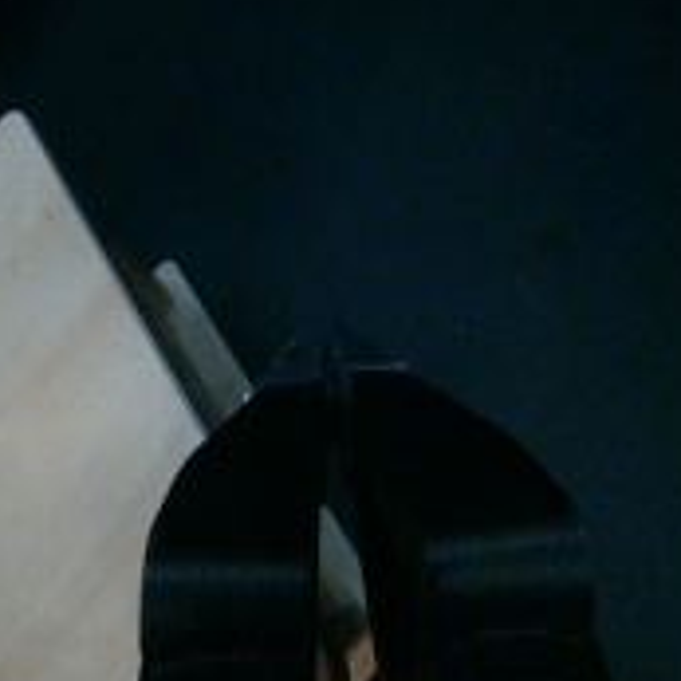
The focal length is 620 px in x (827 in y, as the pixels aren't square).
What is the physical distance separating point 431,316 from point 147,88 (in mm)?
165

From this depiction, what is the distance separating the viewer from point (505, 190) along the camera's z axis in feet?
0.80

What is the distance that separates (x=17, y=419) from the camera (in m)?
0.15

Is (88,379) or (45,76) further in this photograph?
(45,76)

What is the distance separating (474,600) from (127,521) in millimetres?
92

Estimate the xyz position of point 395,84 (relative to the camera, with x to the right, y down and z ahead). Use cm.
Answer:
(2.3, -8.3, 26.5)

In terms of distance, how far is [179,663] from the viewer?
0.07 meters

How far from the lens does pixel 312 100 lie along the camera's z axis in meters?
0.27

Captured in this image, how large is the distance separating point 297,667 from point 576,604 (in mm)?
33

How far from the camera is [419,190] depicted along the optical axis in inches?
9.94

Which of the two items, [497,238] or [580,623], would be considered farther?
[497,238]

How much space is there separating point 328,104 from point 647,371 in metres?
0.15

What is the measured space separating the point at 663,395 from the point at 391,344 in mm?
94

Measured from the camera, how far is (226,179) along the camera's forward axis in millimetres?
274

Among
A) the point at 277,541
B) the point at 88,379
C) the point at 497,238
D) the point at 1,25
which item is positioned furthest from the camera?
the point at 1,25

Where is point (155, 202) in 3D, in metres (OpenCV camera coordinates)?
(-0.086, -0.048, 0.281)

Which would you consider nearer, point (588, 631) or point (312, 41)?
point (588, 631)

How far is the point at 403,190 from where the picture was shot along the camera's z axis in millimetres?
254

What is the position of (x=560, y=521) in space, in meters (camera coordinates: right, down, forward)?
(0.026, 0.016, 0.076)

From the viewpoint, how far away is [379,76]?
267mm

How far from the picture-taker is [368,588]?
113 millimetres

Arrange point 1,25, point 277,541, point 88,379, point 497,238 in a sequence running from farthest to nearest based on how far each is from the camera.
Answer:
1. point 1,25
2. point 497,238
3. point 88,379
4. point 277,541
